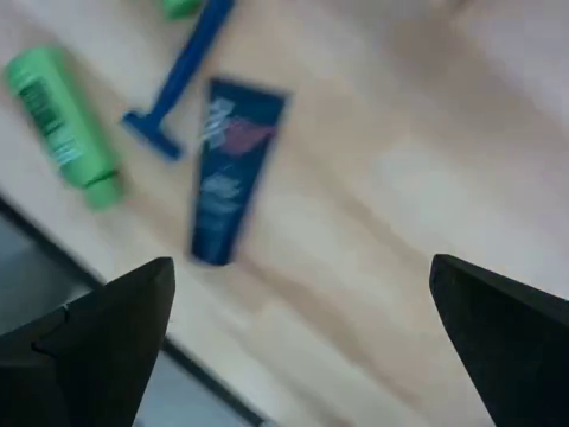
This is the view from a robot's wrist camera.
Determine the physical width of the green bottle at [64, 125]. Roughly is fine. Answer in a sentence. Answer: Measured across, the green bottle at [64, 125] comes to 3 centimetres.
